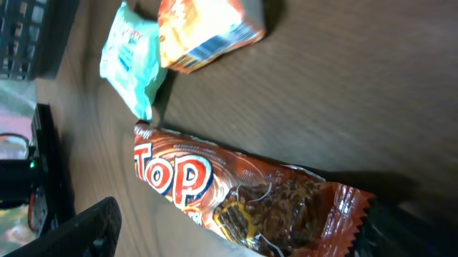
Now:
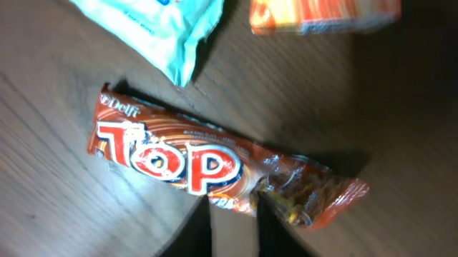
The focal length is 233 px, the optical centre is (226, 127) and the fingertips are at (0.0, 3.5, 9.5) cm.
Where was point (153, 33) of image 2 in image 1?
[126, 89]
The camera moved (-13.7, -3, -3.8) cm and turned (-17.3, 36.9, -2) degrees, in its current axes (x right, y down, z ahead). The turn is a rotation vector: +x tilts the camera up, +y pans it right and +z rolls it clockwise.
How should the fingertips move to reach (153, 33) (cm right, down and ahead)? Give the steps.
Same point in image 1: (126, 89)
Lens distortion: small
Corrected for the turn = (126, 89) rotated by (17.3, -36.9, 2) degrees = (-236, -85)
Shift in x = -236 − 153 = -389 px
Pixels from centre = -236 − 226 = -462 px
Depth = (focal length × move right − pixels from centre × move ahead) / shift = (233 × (-13.7) − (-462) × (-3.8)) / (-389) = (-3192.1 − 1755.6) / (-389) = -4947.7 / (-389) = 12.7 cm
Right of the camera = (x − centre x) × depth / focal length = (153 − 226) × 12.7 / 233 = -4.0 cm
Down from the camera = (y − centre y) × depth / focal length = (33 − 127) × 12.7 / 233 = -5.1 cm
From the fingertips = (right, down, depth) − fingertips = (-4.0, -5.1, 12.7) − (0.0, 3.5, 9.5) = (-4.0, -8.6, 3.2) cm
Between the fingers? no
